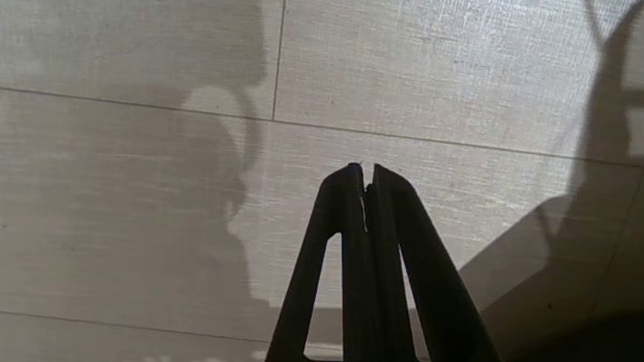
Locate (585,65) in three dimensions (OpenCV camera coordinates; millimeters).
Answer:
(185, -81, 424)

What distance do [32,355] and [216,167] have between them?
0.25 metres

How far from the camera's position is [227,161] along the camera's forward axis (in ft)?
1.48

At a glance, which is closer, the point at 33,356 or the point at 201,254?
the point at 201,254

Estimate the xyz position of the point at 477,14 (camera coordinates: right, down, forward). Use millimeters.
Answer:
(106, -114, 412)

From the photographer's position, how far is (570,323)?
50.2cm

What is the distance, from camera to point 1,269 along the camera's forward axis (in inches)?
19.19

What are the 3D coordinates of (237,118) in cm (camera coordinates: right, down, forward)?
(-6.2, -4.6, 43.9)

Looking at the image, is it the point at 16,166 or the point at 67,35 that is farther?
the point at 16,166

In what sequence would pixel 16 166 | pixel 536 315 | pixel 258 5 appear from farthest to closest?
pixel 536 315 → pixel 16 166 → pixel 258 5

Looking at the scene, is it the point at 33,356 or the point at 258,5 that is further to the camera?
the point at 33,356

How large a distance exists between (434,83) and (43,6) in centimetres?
27.7

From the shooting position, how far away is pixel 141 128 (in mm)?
442

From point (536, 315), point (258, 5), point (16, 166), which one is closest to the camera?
point (258, 5)

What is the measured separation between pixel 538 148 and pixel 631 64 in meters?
0.08

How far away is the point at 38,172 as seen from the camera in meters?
0.46

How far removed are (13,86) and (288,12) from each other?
0.682 feet

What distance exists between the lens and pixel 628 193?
0.46 metres

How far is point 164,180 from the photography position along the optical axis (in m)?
0.46

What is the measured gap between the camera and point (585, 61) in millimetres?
423

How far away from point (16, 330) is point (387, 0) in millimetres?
415

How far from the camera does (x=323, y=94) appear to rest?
433 millimetres
